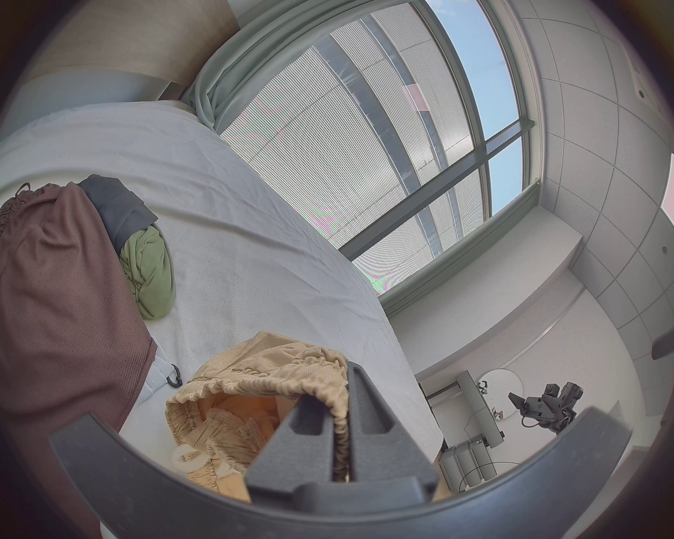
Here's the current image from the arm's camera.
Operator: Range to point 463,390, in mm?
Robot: 1580 millimeters
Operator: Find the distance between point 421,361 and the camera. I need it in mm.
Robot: 1796 millimeters
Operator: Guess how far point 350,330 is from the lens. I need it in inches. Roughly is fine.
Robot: 28 inches
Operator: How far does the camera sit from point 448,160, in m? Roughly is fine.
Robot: 1.28 meters
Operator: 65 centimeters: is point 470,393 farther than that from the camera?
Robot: yes
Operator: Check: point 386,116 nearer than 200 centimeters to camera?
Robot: yes
